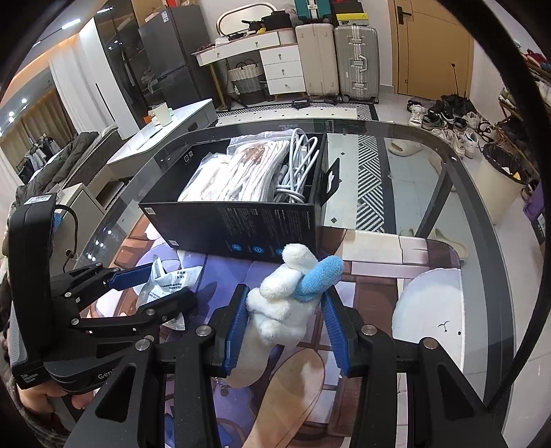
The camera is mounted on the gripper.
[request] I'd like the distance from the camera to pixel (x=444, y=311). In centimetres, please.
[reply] roughly 15.5cm
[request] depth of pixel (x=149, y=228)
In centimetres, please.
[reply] roughly 27.2cm
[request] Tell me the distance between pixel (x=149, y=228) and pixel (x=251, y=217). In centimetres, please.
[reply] roughly 20.2cm
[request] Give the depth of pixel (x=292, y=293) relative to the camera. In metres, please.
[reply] roughly 0.111m
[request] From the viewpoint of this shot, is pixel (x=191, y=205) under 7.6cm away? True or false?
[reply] false
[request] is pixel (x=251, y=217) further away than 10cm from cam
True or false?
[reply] true
